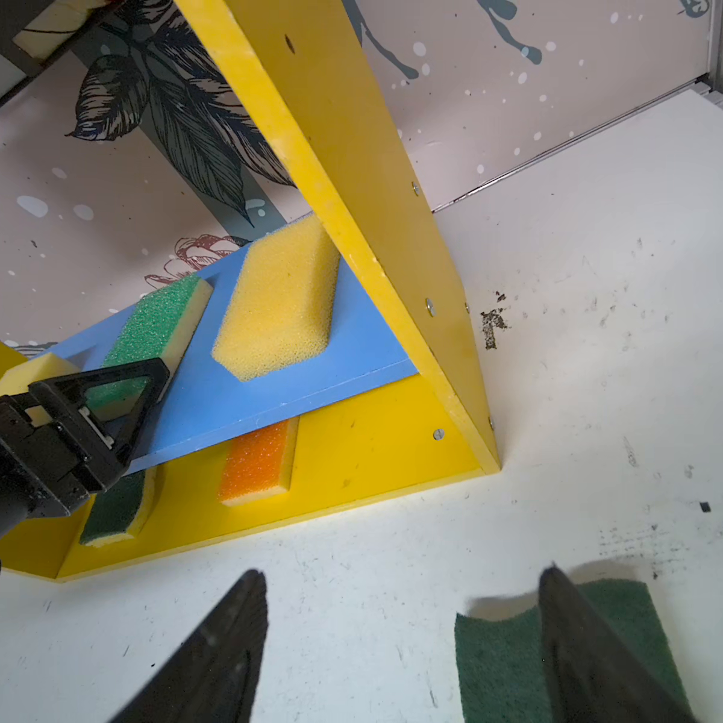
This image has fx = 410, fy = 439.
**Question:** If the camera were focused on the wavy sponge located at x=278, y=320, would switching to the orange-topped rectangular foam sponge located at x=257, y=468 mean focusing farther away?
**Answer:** yes

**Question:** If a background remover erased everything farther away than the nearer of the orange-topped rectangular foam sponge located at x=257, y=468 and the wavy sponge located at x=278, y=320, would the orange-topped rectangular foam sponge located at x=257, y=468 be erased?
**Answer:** yes

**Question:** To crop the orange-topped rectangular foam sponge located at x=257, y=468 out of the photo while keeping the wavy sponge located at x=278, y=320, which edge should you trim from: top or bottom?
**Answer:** bottom

